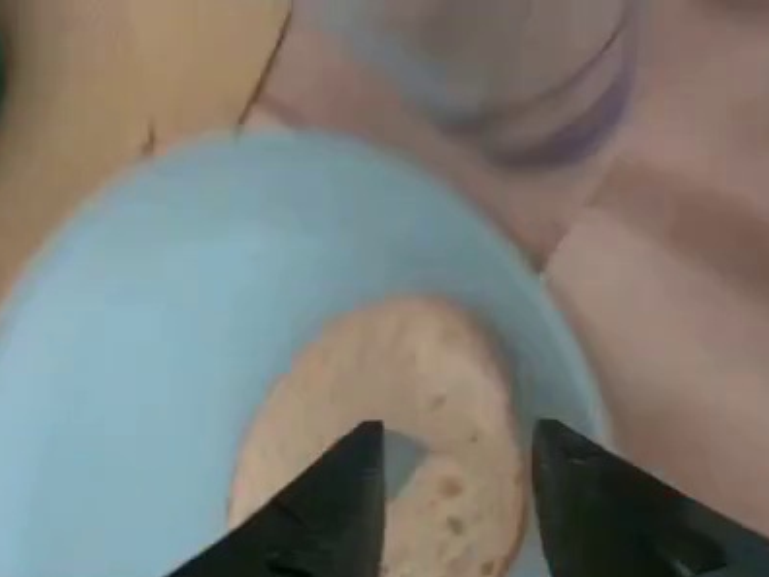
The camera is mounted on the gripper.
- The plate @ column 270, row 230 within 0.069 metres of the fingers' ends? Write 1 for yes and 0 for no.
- 0
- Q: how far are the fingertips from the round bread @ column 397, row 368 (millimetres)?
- 73 millimetres.
